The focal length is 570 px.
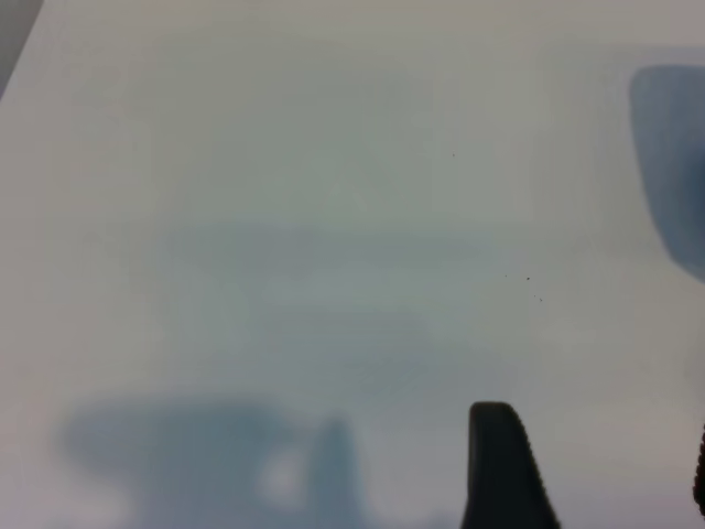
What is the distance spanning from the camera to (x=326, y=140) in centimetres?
31.7

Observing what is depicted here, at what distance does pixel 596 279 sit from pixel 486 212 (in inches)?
2.52

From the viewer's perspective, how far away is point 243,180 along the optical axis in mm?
301

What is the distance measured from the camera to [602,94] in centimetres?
34.7

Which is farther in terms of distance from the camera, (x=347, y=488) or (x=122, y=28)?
(x=122, y=28)

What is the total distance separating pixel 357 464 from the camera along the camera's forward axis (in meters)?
0.238

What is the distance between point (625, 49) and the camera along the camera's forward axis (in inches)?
14.46

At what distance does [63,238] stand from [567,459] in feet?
0.833

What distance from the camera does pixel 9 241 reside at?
0.276 meters

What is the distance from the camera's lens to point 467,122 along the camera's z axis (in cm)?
32.9

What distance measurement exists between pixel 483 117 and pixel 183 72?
0.176 m

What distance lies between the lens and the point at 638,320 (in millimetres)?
278

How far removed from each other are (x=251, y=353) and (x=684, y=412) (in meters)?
0.197

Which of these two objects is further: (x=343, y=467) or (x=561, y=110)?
(x=561, y=110)

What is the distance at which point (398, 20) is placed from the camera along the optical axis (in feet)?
1.200

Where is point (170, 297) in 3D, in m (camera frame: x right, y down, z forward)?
(-0.089, 0.022, 0.268)

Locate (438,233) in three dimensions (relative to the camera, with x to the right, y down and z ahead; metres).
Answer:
(0.041, -0.009, 0.293)

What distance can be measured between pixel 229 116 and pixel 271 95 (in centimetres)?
2.8

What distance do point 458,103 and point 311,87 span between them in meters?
0.087

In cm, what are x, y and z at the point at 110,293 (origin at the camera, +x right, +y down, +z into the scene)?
(-11.6, 2.0, 26.7)

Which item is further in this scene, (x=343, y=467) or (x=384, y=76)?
(x=384, y=76)
